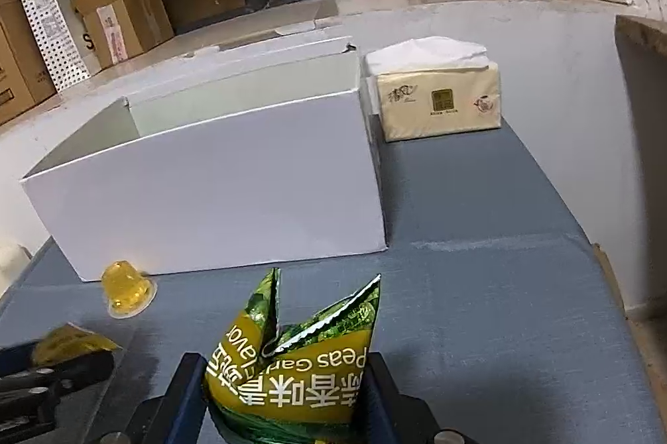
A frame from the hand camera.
- Would an on-camera flash light the green-and-yellow pea packet @ (291, 363) more strongly than the single jelly cup @ (127, 290)?
- Yes.
- If you faced the camera, which of your ears, right or left, would be nearer to the yellow packet @ (66, 342)?
- Right.
- Within the frame, could more equal-width items be lined up side by side to the right of the single jelly cup @ (127, 290) than to its left?
- Yes.
- Which direction should the single jelly cup @ (127, 290) be pushed, toward the camera or away from the camera, so it ends up the same distance from the lens as the green-and-yellow pea packet @ (291, 363)?
- Toward the camera.
- Does nudging the single jelly cup @ (127, 290) toward the left edge of the picture mean closing in on the green-and-yellow pea packet @ (291, 363) sideways?
- No.
- Would you advise leaving a bigger empty area for the white box @ (212, 191) than for the single jelly cup @ (127, 290) on a desk?
- Yes.
